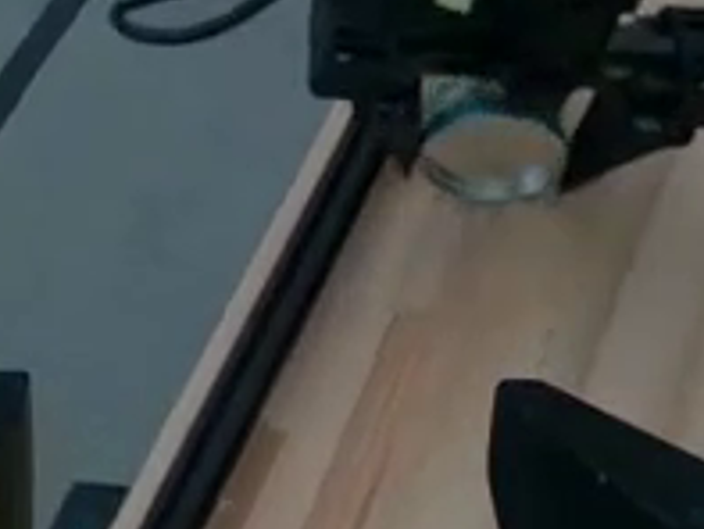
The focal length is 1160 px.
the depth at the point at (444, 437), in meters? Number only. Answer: 0.5
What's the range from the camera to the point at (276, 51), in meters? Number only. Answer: 1.8
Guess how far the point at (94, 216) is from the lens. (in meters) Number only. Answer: 1.7
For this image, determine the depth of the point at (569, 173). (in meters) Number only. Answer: 0.5
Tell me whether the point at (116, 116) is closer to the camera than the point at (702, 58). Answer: no
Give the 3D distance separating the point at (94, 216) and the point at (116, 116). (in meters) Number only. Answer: 0.2
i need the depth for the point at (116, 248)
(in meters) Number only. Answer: 1.7
